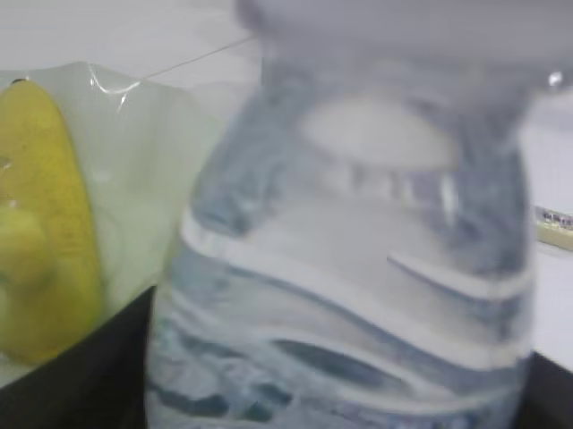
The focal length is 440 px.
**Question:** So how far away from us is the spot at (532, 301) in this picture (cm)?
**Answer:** Approximately 26.1 cm.

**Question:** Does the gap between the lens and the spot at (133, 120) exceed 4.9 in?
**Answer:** yes

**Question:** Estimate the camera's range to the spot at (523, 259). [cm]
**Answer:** The spot at (523, 259) sits about 29.2 cm away.

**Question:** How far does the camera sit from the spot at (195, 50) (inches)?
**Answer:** The camera is 17.9 in from the spot at (195, 50).

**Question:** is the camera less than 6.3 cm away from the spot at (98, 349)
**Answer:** no

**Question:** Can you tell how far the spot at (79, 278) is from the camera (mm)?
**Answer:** 166 mm.

